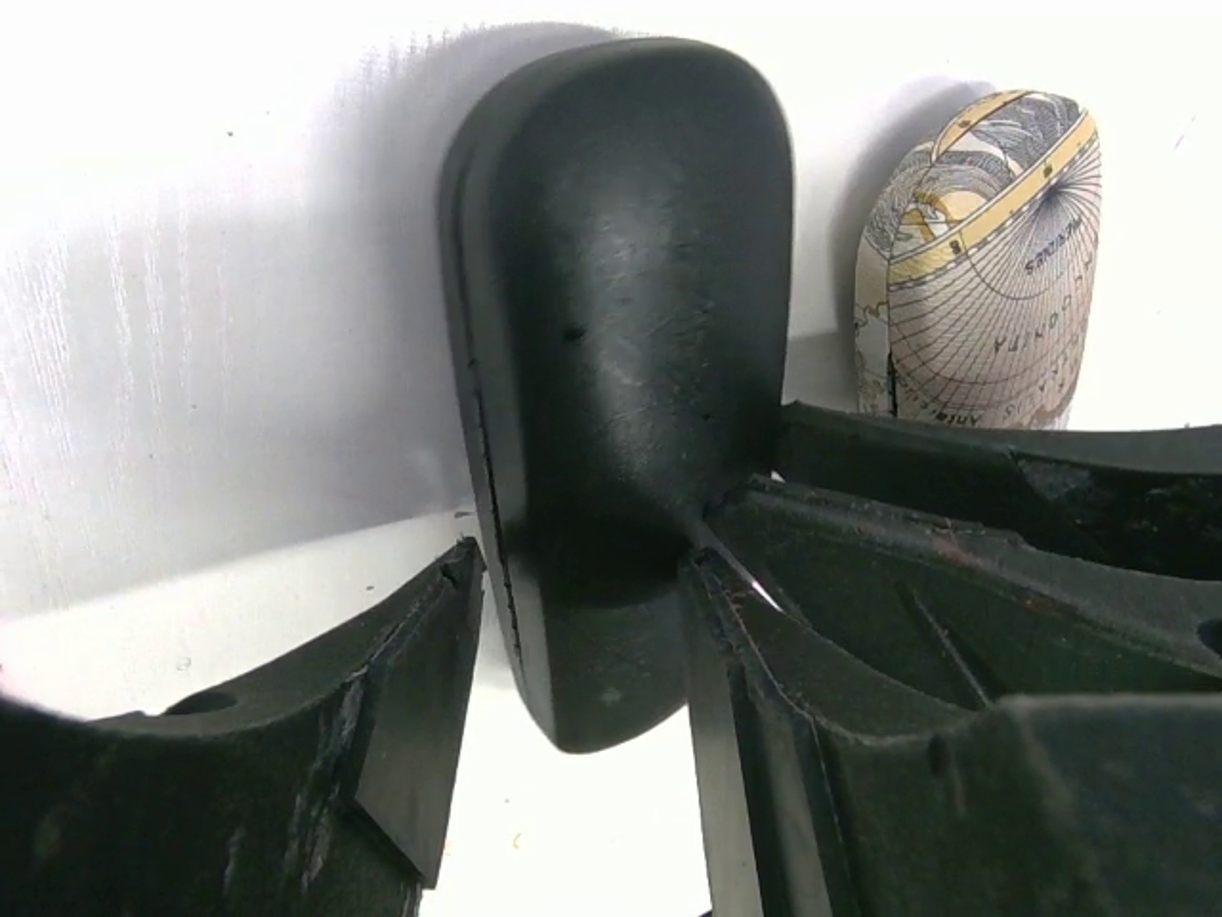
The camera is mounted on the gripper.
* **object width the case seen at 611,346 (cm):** 6.3
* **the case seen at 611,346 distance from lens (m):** 0.125
